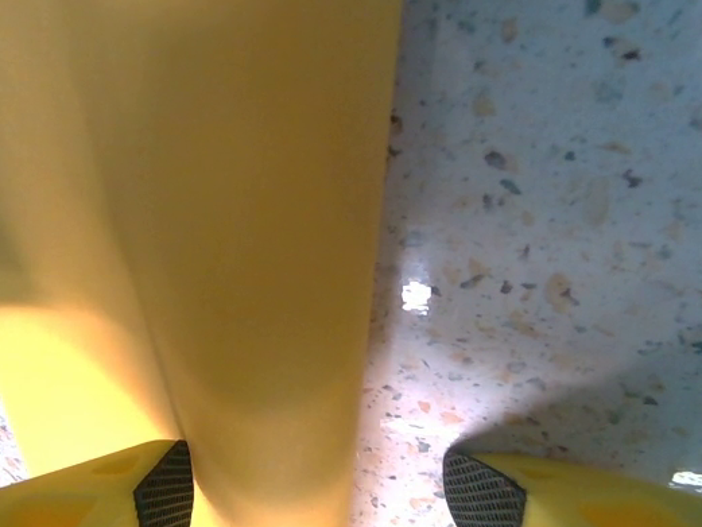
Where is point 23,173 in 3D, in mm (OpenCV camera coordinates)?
(-54, -15, 84)

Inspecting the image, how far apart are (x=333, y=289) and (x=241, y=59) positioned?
0.033m

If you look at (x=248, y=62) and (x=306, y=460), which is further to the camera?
(x=306, y=460)

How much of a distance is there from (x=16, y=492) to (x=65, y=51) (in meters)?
0.060

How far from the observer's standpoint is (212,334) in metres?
0.085

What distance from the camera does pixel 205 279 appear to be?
80 mm

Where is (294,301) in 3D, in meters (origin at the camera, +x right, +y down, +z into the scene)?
(-0.008, 0.006, 0.078)

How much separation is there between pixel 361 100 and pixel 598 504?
60 mm

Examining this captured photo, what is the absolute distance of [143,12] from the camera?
0.209 feet

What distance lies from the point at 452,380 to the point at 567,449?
20 millimetres

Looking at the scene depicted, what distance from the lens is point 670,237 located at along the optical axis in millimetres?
62

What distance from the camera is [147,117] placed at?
0.231ft

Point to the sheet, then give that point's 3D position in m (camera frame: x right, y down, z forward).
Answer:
(228, 210), at (-0.017, -0.007, 0.073)

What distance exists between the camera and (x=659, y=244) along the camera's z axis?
0.063 m

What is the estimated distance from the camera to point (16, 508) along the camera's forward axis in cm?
6.5

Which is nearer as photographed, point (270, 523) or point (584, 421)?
point (584, 421)

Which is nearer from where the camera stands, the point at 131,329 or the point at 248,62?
the point at 248,62

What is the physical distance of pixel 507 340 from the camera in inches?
2.96
